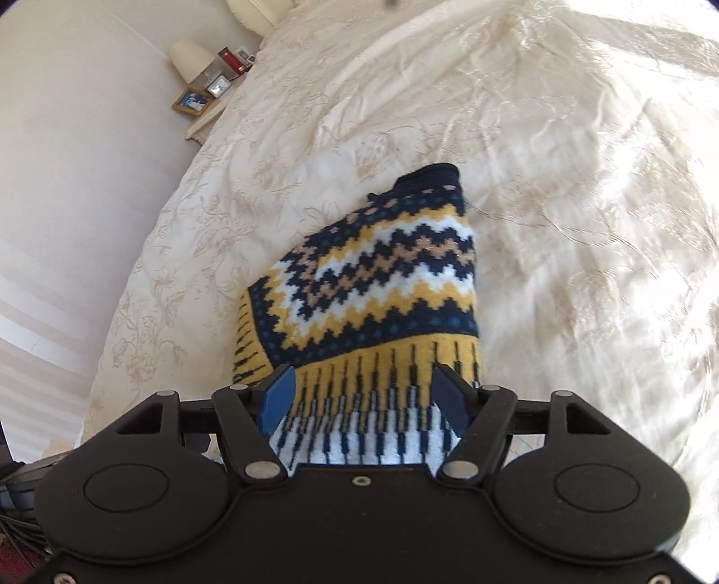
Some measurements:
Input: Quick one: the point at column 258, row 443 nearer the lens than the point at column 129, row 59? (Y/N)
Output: Y
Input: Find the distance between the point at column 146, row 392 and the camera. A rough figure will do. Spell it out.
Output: Fifteen inches
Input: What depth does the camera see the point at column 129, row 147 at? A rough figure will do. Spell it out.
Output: Forty-five inches
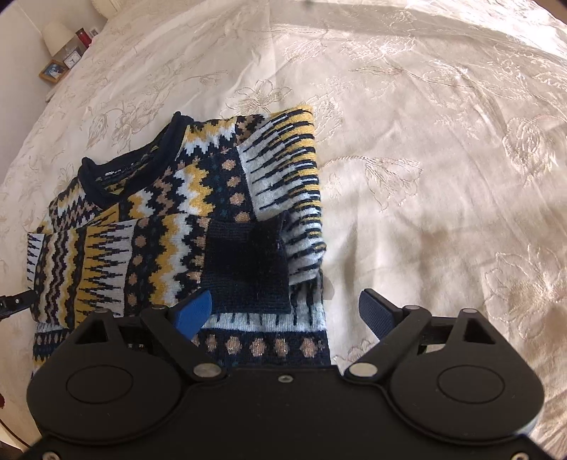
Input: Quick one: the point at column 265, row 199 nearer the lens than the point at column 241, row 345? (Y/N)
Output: N
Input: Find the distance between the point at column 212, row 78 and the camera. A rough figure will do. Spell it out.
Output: Eleven inches
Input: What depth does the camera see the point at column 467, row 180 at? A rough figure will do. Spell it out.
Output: Six inches
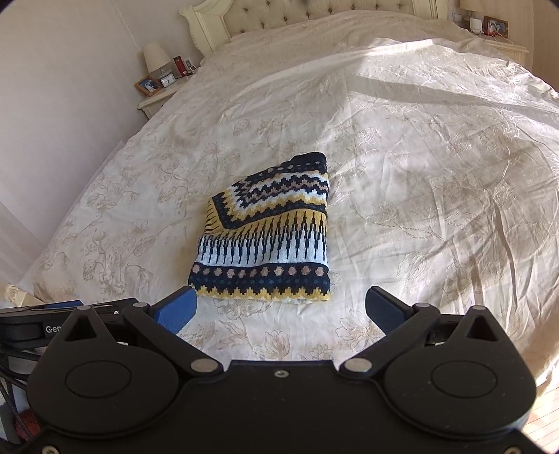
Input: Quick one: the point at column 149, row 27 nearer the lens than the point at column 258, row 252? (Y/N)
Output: N
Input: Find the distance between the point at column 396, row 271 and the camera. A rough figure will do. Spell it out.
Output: Twelve inches
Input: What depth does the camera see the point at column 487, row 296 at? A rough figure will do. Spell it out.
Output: Nine inches
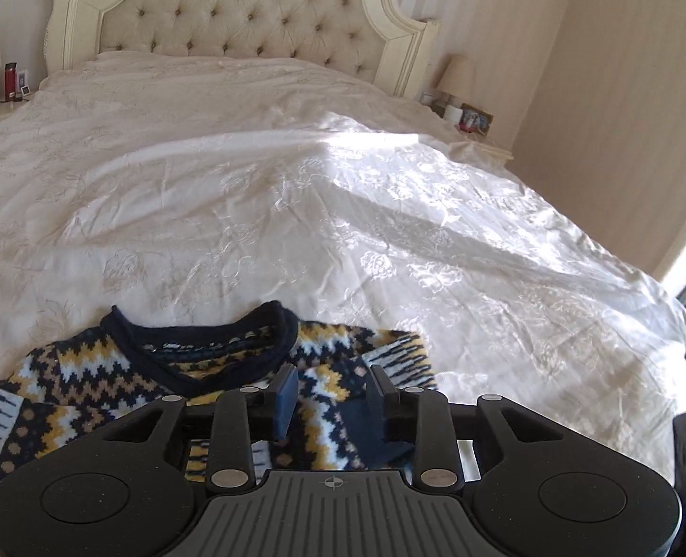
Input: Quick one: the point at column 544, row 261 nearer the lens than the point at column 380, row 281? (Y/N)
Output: N
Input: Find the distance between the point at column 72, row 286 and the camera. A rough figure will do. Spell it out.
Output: Eleven inches
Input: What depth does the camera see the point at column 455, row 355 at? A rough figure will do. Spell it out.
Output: Fifteen inches
